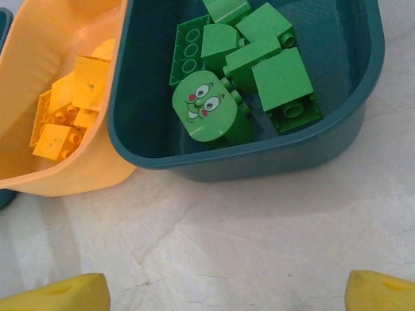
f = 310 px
range to the green-filled tub at [272, 158]: 17 cm
TCP approach offset of the orange-yellow tub at [50, 177]: 13 cm
L/R of the green-filled tub at [272, 158] w.r.t. gripper: right
the orange-yellow tub at [50, 177] offset from gripper (L/R): 12 cm left
